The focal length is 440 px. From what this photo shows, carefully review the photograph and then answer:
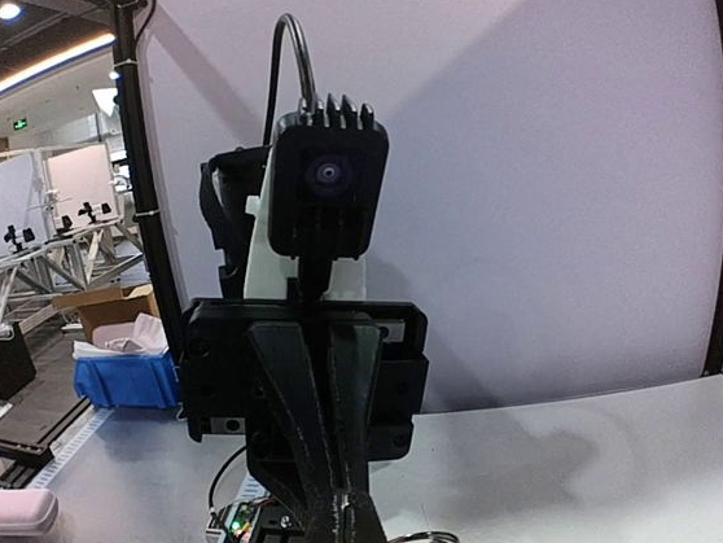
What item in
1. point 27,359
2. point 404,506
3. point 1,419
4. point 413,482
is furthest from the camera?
point 27,359

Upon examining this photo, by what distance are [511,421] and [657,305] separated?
0.34m

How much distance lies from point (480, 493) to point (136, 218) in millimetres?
662

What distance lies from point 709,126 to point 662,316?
1.132 ft

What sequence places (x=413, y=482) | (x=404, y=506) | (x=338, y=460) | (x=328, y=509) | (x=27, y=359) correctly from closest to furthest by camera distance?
(x=328, y=509)
(x=338, y=460)
(x=404, y=506)
(x=413, y=482)
(x=27, y=359)

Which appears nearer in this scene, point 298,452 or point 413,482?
point 298,452

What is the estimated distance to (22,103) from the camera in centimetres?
364.9

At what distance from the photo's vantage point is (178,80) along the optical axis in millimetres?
616

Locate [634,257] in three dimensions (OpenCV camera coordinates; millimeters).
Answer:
(453, -27, 644)

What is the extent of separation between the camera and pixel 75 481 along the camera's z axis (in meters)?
0.54

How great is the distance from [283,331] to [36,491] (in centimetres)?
59.5

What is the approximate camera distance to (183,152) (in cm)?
65.0

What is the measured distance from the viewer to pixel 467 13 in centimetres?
55.9

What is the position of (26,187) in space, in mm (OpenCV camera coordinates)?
(-3120, -822, 3285)

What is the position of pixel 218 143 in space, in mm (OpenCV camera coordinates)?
(-219, -199, 643)

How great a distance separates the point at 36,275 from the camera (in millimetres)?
3313

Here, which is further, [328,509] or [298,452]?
[298,452]

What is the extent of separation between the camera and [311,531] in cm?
7.2

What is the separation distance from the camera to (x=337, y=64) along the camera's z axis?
59.4 centimetres

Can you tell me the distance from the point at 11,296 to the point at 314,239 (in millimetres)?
4357

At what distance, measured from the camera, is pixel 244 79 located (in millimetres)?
611

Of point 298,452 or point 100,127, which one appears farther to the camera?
point 100,127

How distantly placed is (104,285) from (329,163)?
14.114ft
